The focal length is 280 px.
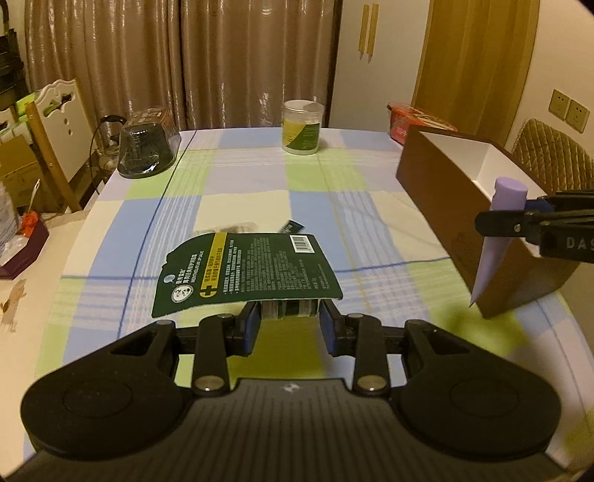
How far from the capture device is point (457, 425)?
0.040 meters

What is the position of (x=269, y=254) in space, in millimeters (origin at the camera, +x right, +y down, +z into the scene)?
(-14, 11, 179)

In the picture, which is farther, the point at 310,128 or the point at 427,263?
the point at 310,128

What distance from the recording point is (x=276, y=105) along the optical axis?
143.2 centimetres

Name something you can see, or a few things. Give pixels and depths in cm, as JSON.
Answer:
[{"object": "tube", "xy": [493, 256], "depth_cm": 18.7}, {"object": "green carded blister pack", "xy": [245, 273], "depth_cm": 15.9}]

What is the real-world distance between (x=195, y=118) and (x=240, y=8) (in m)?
0.670

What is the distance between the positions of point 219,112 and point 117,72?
65.9 centimetres

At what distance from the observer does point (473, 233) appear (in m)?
0.313

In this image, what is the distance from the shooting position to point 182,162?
0.514 metres

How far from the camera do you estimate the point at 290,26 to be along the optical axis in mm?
1120

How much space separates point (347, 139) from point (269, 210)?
13.19 inches

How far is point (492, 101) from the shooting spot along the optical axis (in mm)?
684

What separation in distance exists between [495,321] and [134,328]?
451 millimetres

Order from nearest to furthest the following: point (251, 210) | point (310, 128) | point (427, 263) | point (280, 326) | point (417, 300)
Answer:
point (280, 326) → point (417, 300) → point (427, 263) → point (251, 210) → point (310, 128)

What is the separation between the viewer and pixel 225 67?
1.239 meters

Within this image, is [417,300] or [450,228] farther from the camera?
[450,228]

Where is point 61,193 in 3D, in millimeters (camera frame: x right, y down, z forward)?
(-890, -166, 785)

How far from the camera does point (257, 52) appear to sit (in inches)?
48.12
